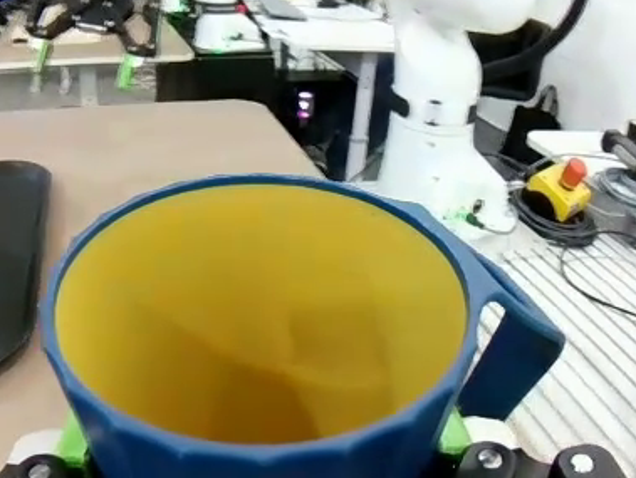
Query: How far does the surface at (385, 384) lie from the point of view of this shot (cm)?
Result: Roughly 13.4 centimeters.
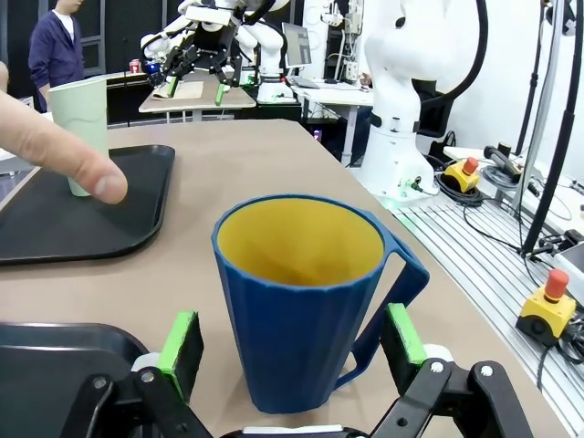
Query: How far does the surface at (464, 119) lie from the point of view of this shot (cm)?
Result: Roughly 285.1 centimeters.
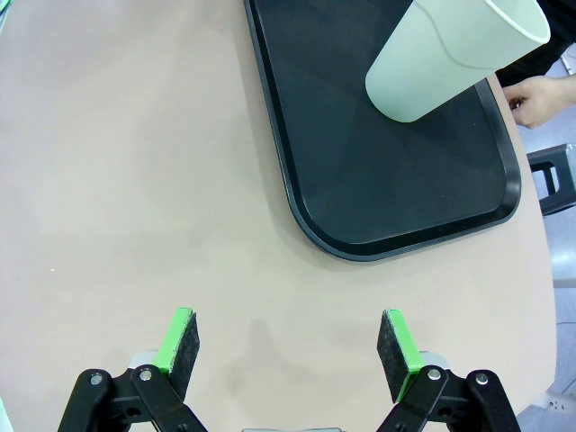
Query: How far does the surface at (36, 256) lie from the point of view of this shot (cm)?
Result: Roughly 20.7 centimeters.
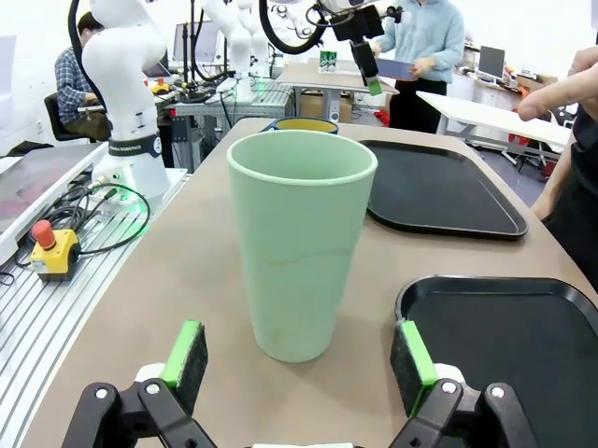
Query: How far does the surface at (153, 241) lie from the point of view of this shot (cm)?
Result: Roughly 38.5 centimeters.
